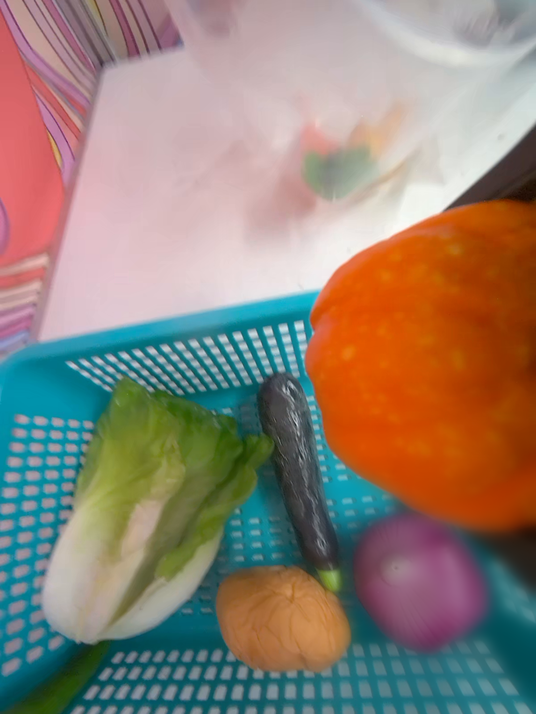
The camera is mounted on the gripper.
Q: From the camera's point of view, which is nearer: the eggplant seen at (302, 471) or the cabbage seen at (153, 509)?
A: cabbage
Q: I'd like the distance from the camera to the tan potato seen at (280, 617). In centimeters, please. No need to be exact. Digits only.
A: 18
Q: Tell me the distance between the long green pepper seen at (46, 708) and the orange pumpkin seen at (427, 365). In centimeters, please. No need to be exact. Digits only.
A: 29
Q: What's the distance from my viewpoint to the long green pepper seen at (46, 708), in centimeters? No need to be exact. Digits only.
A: 17
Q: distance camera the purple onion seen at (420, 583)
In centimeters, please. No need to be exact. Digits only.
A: 17
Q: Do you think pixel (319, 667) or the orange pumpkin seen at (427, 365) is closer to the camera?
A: orange pumpkin seen at (427, 365)
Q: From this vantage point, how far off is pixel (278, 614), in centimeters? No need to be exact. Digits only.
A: 18
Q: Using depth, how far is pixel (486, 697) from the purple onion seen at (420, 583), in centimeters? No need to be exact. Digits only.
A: 6
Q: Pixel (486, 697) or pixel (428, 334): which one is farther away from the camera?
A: pixel (486, 697)
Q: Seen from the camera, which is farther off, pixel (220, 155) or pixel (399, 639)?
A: pixel (220, 155)
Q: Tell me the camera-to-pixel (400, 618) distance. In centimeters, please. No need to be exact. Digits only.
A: 17
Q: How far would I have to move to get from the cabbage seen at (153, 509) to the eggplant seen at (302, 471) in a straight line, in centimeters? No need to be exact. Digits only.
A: 10
